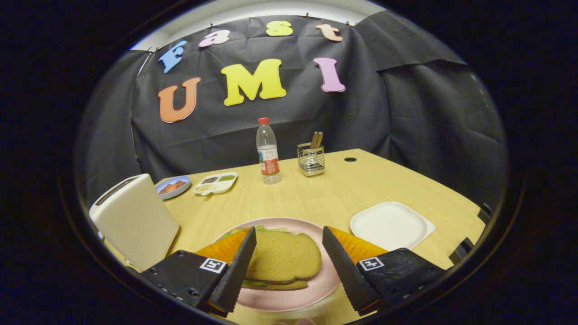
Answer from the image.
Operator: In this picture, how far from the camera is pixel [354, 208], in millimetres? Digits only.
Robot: 288
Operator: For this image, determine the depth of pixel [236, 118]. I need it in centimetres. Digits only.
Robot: 73.1
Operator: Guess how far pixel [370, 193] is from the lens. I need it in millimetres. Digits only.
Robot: 334
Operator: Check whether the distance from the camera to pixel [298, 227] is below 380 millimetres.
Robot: yes
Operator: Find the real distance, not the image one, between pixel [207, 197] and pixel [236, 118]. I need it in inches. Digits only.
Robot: 21.0
